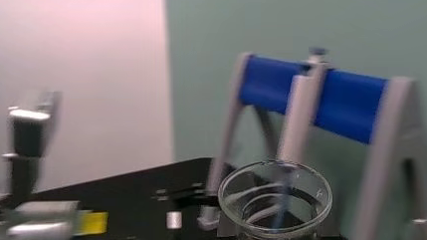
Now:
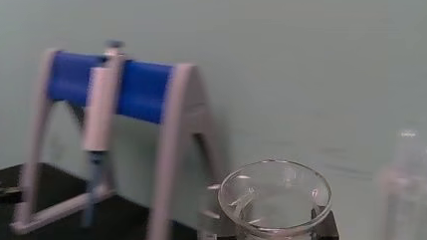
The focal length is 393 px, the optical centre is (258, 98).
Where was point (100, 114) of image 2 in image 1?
[297, 124]
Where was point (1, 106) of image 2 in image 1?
[186, 102]
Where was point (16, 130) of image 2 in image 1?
[197, 126]
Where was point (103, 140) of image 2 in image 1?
[298, 153]
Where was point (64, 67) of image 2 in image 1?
[257, 72]
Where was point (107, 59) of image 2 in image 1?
[311, 67]
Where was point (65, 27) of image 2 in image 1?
[252, 31]
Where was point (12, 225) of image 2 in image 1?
[199, 220]
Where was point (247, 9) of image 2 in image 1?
out of view
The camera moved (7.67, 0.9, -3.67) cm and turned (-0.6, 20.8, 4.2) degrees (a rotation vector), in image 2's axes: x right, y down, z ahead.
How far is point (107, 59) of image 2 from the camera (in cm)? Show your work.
In image 1: (311, 67)
Lens distortion: small
With the camera's turn undone = (311, 67) rotated by (0.6, -20.8, -4.2) degrees = (164, 64)
Disparity in x = 164 - 107 = 57 px
Pixels from centre = 164 - 258 = -94 px
Depth = (focal length × move right - pixels from centre × move ahead) / disparity = (393 × 7.67 - (-94) × (-3.67)) / 57 = (3014.31 - 344.98) / 57 = 2669.33 / 57 = 46.8 cm
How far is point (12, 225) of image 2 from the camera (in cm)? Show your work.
In image 1: (199, 220)
Lens distortion: small
With the camera's turn undone = (199, 220) rotated by (0.6, -20.8, -4.2) degrees = (49, 241)
Disparity in x = 49 - 12 = 37 px
Pixels from centre = 49 - 258 = -209 px
Depth = (focal length × move right - pixels from centre × move ahead) / disparity = (393 × 7.67 - (-209) × (-3.67)) / 37 = (3014.31 - 767.03) / 37 = 2247.28 / 37 = 60.7 cm
